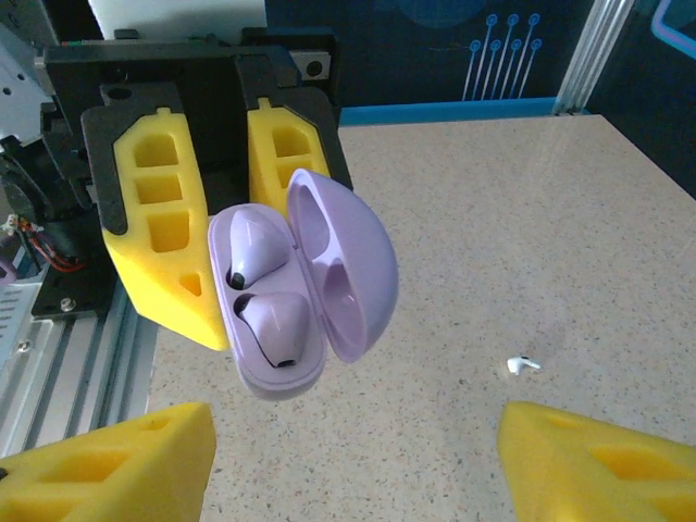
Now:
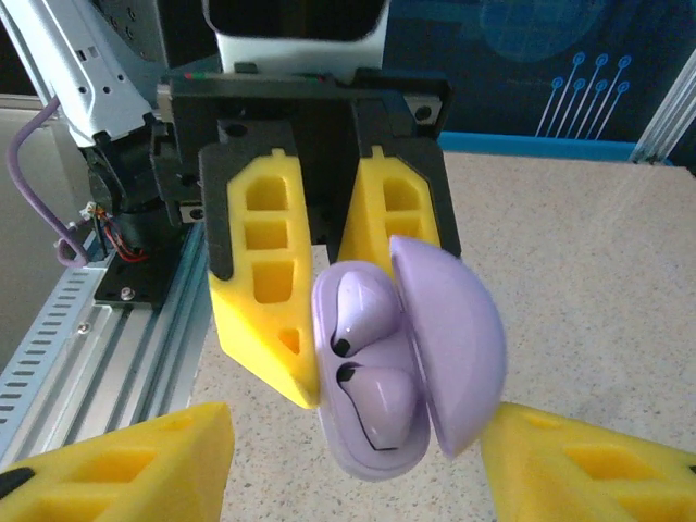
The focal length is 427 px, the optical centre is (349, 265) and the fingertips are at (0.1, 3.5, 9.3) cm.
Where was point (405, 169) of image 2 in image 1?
[292, 117]
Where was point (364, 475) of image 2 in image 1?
[268, 391]
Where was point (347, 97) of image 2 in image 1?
[231, 54]
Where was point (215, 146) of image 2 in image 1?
[98, 109]
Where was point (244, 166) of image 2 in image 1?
[129, 126]
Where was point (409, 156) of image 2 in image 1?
[296, 105]
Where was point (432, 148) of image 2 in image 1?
[318, 96]
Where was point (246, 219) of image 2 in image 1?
[136, 175]
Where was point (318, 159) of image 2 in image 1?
[215, 123]
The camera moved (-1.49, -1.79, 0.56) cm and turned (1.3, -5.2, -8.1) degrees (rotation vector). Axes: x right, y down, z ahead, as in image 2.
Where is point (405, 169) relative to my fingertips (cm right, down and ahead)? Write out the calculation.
Same point in image 1: (292, 117)
Lens distortion: small
Without the rotation = (292, 117) rotated by (-1.3, 5.2, 8.1) degrees = (352, 125)
Parallax in x = 352 - 405 = -53 px
Pixels from centre = 352 - 349 = 3 px
Depth = (focal length · move right - pixels from centre · move ahead) / parallax = (427 · (-1.49) - 3 · 0.56) / (-53) = (-636.23 - 1.68) / (-53) = -637.91 / (-53) = 12.0 cm
Right of the camera = (x - centre x) · depth / focal length = (405 - 349) · 12.0 / 427 = 1.6 cm
Down from the camera = (y - centre y) · depth / focal length = (169 - 265) · 12.0 / 427 = -2.7 cm
From the fingertips = (right, down, depth) - fingertips = (1.6, -2.7, 12.0) - (0.1, 3.5, 9.3) = (1.5, -6.2, 2.7) cm
Would the fingertips close on that exact spot? no
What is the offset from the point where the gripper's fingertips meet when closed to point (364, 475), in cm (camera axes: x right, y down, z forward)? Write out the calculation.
Same point in image 1: (268, 391)
Lens distortion: small
Without the rotation = (268, 391) rotated by (-1.3, 5.2, 8.1) degrees = (290, 390)
Parallax in y = 390 - 475 = -85 px
Pixels from centre = 390 - 265 = 125 px
Depth = (focal length · move down - pixels from centre · move ahead) / parallax = (427 · (-1.79) - 125 · 0.56) / (-85) = (-764.33 - 70) / (-85) = -834.33 / (-85) = 9.8 cm
Right of the camera = (x - centre x) · depth / focal length = (364 - 349) · 9.8 / 427 = 0.3 cm
Down from the camera = (y - centre y) · depth / focal length = (475 - 265) · 9.8 / 427 = 4.8 cm
From the fingertips = (right, down, depth) - fingertips = (0.3, 4.8, 9.8) - (0.1, 3.5, 9.3) = (0.2, 1.3, 0.5) cm
Would the fingertips close on that exact spot? maybe
